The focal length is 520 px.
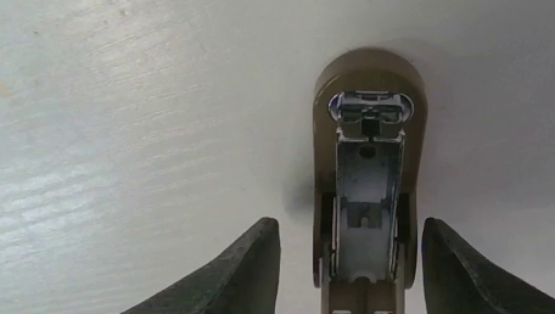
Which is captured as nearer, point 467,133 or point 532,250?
point 467,133

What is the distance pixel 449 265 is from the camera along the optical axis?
0.10 metres

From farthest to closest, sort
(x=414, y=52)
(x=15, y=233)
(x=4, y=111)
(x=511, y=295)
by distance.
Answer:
(x=15, y=233)
(x=4, y=111)
(x=414, y=52)
(x=511, y=295)

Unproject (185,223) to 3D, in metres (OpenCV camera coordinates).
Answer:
(-0.028, 0.021, 0.167)

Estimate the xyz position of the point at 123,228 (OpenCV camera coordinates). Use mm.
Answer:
(-47, 22, 172)

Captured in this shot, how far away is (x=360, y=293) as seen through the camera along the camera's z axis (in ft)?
0.47

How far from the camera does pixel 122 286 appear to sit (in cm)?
19.3

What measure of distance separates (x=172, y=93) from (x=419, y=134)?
0.06 meters

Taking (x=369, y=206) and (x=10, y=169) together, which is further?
(x=10, y=169)

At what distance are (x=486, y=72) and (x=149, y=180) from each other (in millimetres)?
97

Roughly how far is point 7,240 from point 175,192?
63 millimetres

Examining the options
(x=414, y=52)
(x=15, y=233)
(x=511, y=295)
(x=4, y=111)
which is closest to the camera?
(x=511, y=295)

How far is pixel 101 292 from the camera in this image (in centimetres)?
19.7

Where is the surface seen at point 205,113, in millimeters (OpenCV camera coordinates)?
(-18, -11, 138)

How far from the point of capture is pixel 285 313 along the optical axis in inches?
7.76

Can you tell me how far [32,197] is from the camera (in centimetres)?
16.6

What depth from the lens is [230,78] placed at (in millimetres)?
130

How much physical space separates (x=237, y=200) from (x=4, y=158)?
0.06 meters

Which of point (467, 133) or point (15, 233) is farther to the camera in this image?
point (15, 233)

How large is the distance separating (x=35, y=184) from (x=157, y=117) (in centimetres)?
4.8

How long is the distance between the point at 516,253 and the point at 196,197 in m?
0.10

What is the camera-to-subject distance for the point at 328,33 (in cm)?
11.9

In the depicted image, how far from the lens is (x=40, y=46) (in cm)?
13.0
